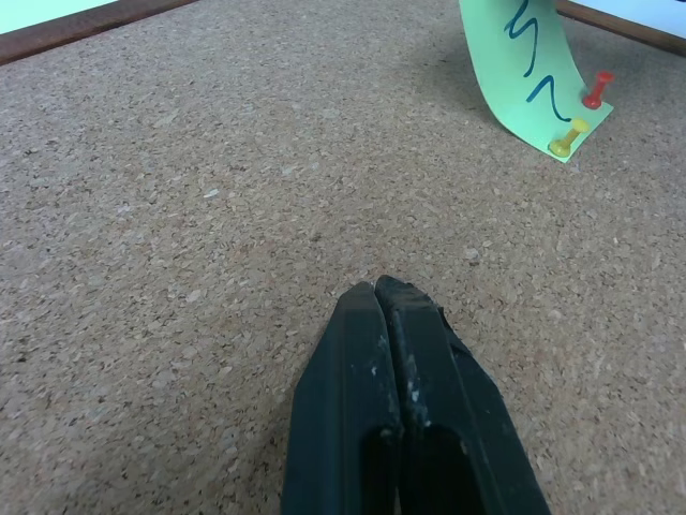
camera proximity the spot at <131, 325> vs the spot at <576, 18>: the spot at <131, 325>
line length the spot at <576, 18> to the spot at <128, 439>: 29 cm
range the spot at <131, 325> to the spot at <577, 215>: 13 cm
